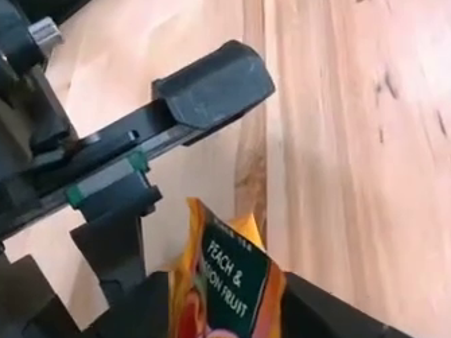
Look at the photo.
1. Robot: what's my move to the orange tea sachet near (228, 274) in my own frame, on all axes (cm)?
0.1 cm left / 0.7 cm up / 0.6 cm back.
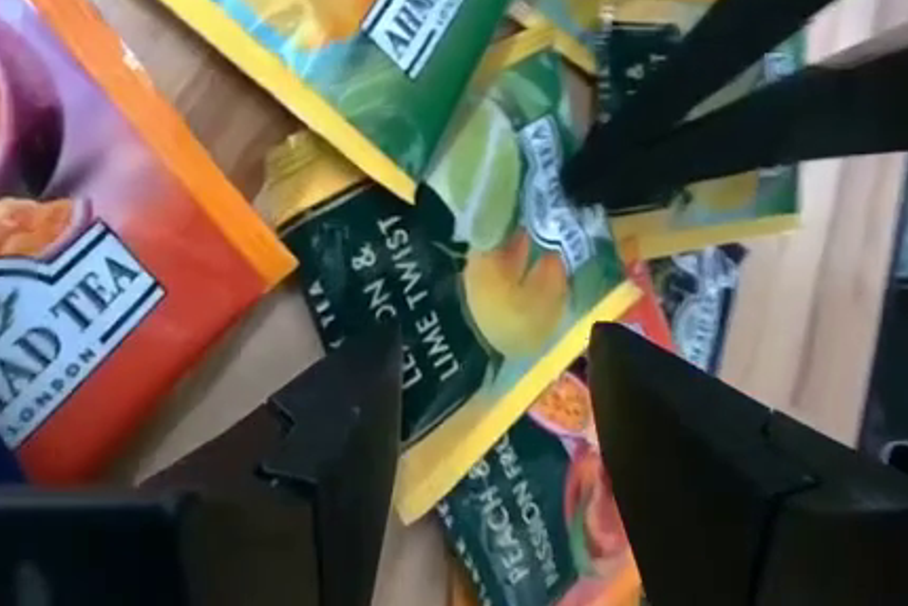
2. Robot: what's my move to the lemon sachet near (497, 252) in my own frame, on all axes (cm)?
0.1 cm left / 1.0 cm up / 2.0 cm forward.
